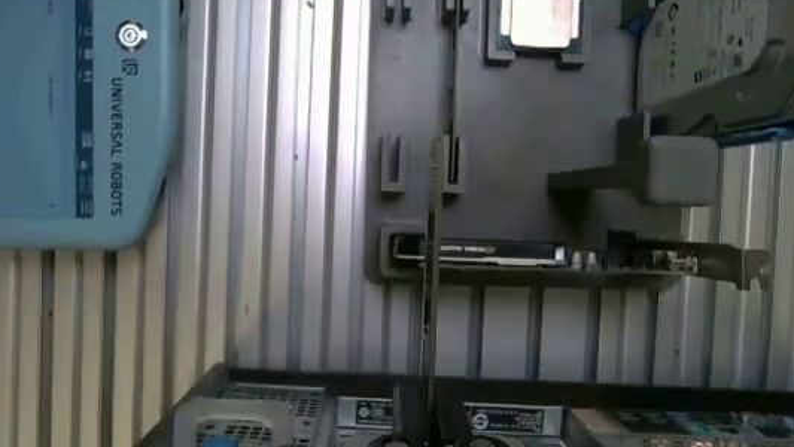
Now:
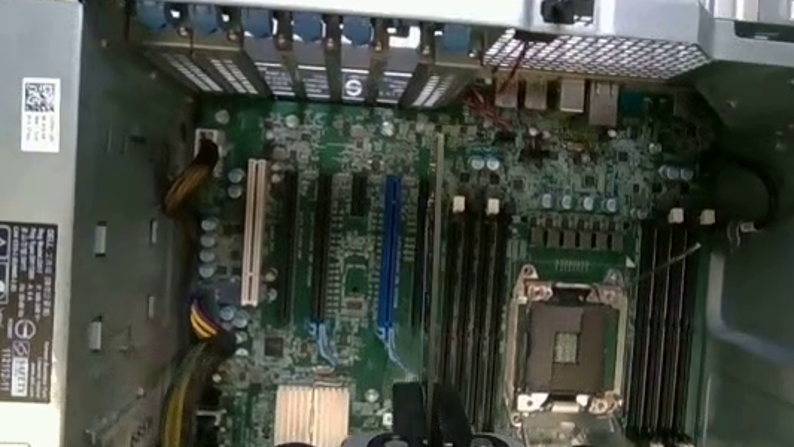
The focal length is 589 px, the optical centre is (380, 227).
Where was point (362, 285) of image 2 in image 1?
out of view
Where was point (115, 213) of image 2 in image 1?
out of view
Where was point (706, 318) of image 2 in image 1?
out of view
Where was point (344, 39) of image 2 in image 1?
out of view
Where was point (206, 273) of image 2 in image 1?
out of view
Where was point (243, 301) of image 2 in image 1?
out of view
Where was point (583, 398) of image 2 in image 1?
out of view
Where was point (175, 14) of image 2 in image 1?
out of view
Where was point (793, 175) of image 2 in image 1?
out of view
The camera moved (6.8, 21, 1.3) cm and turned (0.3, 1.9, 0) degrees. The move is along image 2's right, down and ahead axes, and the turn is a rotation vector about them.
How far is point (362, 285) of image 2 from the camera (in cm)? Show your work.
In image 1: out of view, so can't triangulate
Depth by eye ≈ 36.0 cm
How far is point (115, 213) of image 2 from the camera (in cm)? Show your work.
In image 1: out of view, so can't triangulate
Depth by eye ≈ 24.5 cm
